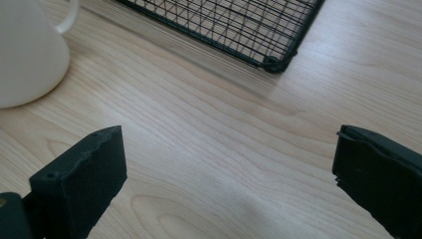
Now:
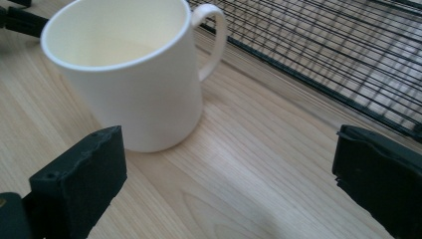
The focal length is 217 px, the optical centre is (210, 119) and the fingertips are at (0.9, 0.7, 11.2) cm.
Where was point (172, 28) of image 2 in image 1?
out of view
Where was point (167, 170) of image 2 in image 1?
[31, 123]
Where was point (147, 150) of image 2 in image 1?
[6, 106]
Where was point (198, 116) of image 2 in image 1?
[65, 67]
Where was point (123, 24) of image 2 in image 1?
out of view
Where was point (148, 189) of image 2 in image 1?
[8, 143]
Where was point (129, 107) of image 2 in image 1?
out of view
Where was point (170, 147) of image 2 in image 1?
[34, 100]
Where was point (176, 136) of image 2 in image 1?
[41, 89]
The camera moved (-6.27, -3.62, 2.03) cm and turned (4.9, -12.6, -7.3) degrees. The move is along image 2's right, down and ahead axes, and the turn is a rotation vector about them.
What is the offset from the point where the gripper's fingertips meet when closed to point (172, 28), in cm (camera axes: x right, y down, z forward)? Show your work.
In image 1: out of view, so can't triangulate
Estimated depth ~ 15.4 cm
Right of the camera = (x - centre x) * depth / focal length = (172 - 210) * 15.4 / 217 = -2.7 cm
Down from the camera = (y - centre y) * depth / focal length = (28 - 119) * 15.4 / 217 = -6.5 cm
From the fingertips = (right, down, depth) - fingertips = (-2.7, -6.5, 15.4) - (0.9, 0.7, 11.2) = (-3.6, -7.2, 4.2) cm
Is that point where the fingertips would close? no
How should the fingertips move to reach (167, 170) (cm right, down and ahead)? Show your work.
In image 1: (31, 123)
Lens distortion: small
Corrected for the turn = (31, 123) rotated by (-4.9, 12.6, 7.3) degrees = (99, 123)
Parallax in x = 99 - 167 = -68 px
Pixels from centre = 99 - 210 = -111 px
Depth = (focal length * move right - pixels from centre * move ahead) / parallax = (217 * (-6.27) - (-111) * 2.03) / (-68) = (-1360.59 - (-225.33)) / (-68) = -1135.26 / (-68) = 16.7 cm
Right of the camera = (x - centre x) * depth / focal length = (167 - 210) * 16.7 / 217 = -3.3 cm
Down from the camera = (y - centre y) * depth / focal length = (170 - 119) * 16.7 / 217 = 3.9 cm
From the fingertips = (right, down, depth) - fingertips = (-3.3, 3.9, 16.7) - (0.9, 0.7, 11.2) = (-4.2, 3.2, 5.5) cm
Is that point where the fingertips would close? no
